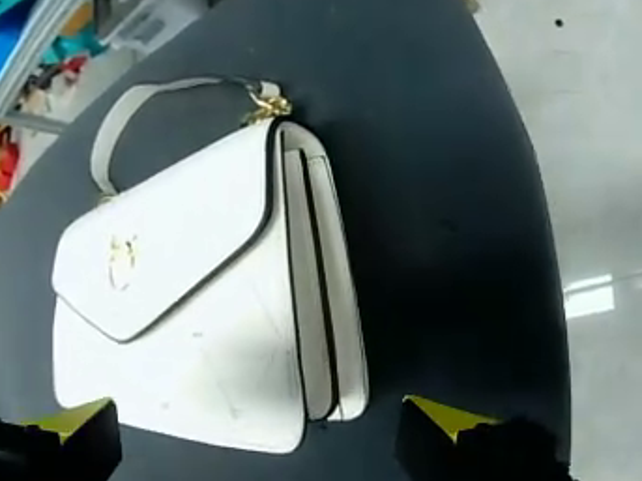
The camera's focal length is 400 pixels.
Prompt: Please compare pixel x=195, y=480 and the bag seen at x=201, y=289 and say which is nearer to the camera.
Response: the bag seen at x=201, y=289

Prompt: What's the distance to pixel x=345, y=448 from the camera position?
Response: Pixel x=345, y=448 sits about 17.4 centimetres away.

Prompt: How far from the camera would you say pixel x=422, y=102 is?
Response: Approximately 17.2 centimetres.

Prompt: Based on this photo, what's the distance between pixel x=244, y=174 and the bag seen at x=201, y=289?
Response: About 4.8 centimetres, straight-line.

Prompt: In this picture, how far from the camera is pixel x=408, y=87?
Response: Roughly 17.5 centimetres from the viewpoint.

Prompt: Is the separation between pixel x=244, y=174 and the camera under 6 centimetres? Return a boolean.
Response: False

